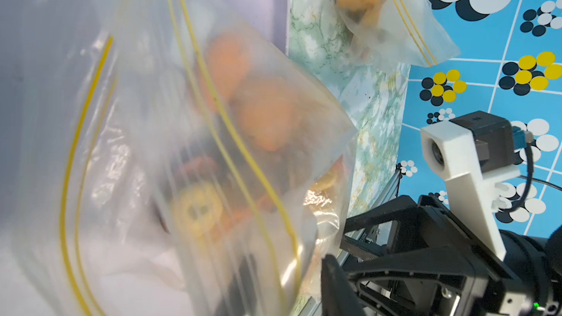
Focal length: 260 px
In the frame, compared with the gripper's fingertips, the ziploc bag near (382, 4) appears higher.
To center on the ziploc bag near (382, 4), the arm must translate right.
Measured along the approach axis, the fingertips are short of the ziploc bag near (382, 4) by 20 centimeters.
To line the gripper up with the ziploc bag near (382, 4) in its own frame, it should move 9 centimeters right and 7 centimeters up.
